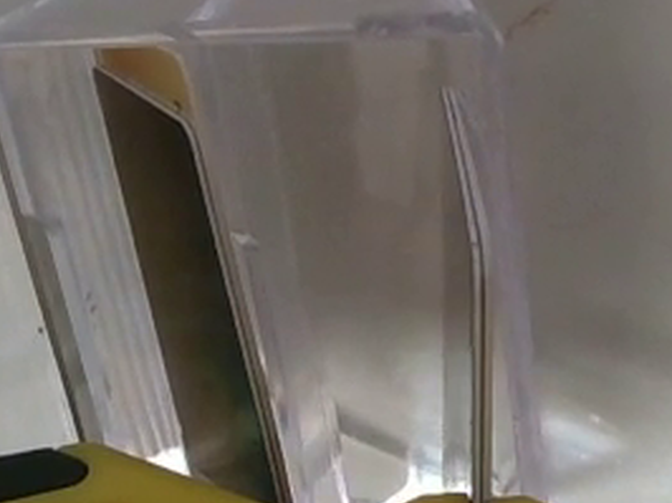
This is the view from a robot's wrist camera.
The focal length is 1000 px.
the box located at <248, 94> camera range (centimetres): 17
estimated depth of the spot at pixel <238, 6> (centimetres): 17
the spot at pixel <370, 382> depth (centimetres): 18
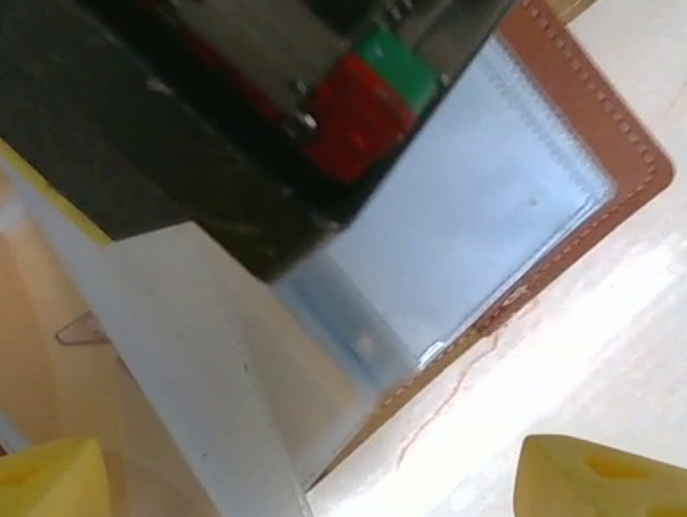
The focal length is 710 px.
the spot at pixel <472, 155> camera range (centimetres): 15
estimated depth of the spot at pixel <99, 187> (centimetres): 9
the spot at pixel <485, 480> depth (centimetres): 16
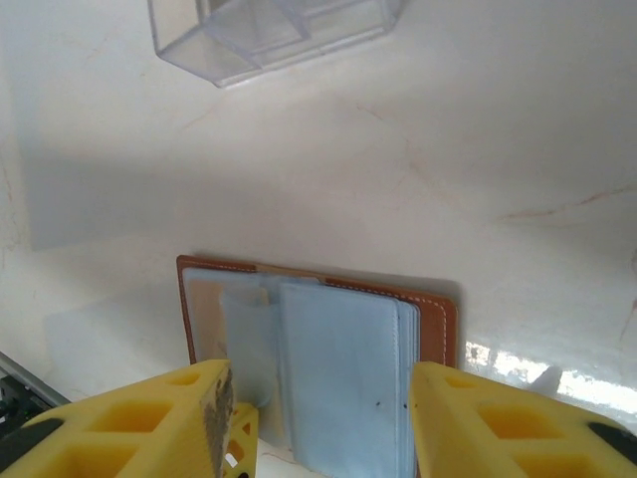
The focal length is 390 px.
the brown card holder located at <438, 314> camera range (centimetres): 15
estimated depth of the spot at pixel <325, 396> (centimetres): 18
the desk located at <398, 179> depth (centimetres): 15
